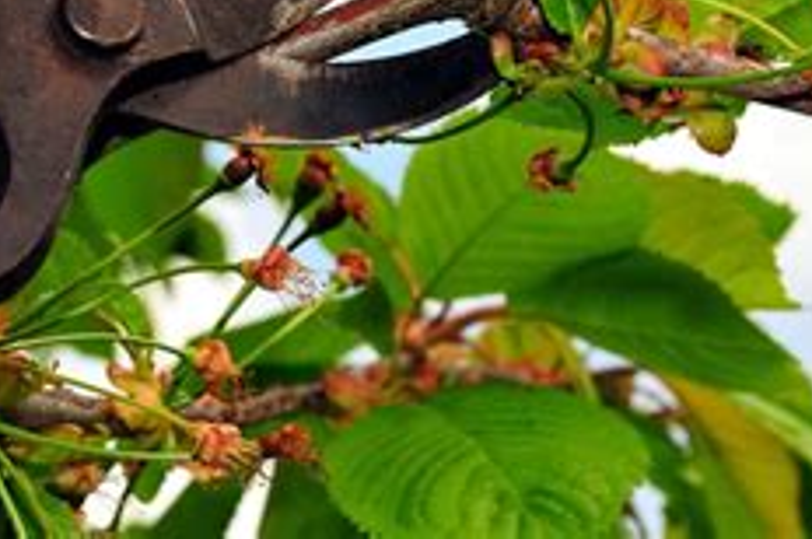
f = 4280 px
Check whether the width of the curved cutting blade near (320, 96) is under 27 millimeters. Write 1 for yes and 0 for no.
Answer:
1
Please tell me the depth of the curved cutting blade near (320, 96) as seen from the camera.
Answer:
roughly 925 millimeters
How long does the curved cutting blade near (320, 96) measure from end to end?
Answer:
roughly 82 millimeters
